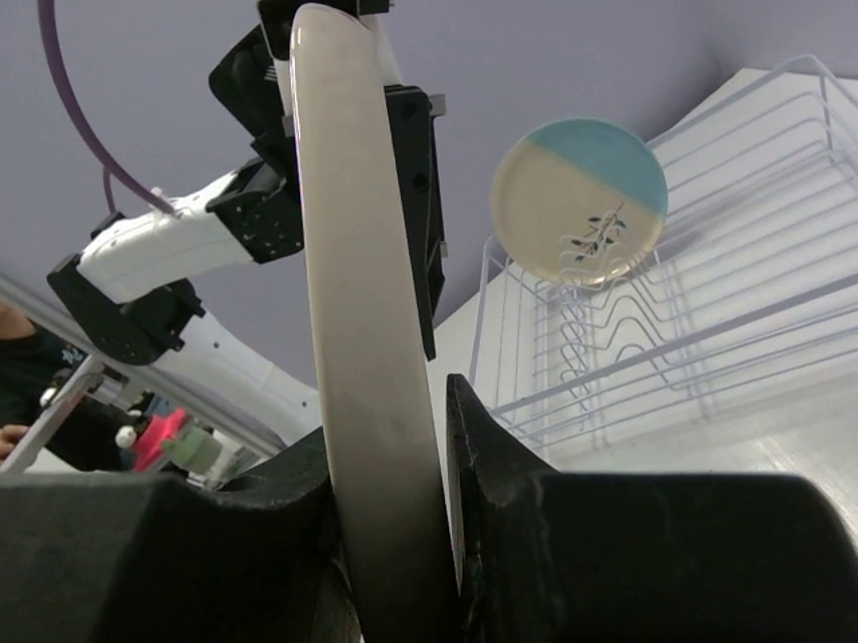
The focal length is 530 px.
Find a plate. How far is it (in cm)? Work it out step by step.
Location: (579, 190)
Edge pixels: (492, 202), (666, 202)
Size in the image = 666 - 492 = 174 px
Actual size ≈ 20.1 cm
Depth = focal length × actual size / size in the image = 530 × 20.1 / 174 = 61.2 cm
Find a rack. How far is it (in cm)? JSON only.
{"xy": [738, 314], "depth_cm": 51.4}
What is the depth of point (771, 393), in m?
0.44
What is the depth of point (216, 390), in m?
0.57
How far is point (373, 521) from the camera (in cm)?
8.0
